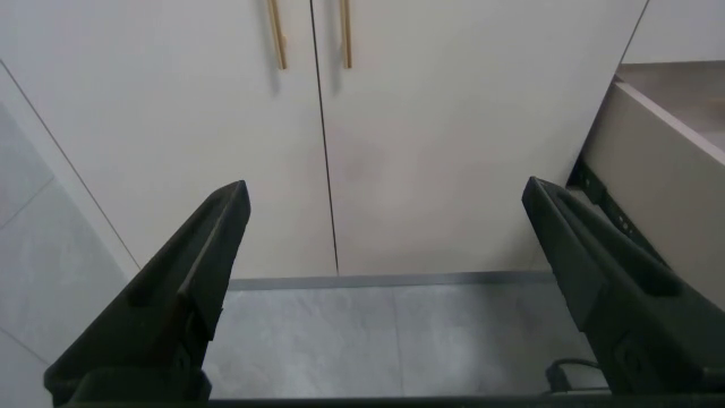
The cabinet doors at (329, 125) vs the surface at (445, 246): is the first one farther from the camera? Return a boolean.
false
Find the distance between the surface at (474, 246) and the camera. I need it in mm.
It's about 655 mm away.
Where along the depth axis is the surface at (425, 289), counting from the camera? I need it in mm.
About 808 mm from the camera.
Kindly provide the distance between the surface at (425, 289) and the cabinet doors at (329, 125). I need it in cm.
I'd say 47.0 cm.
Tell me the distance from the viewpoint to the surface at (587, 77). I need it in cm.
Estimated at 44.7 cm.
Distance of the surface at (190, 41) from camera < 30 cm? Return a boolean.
false
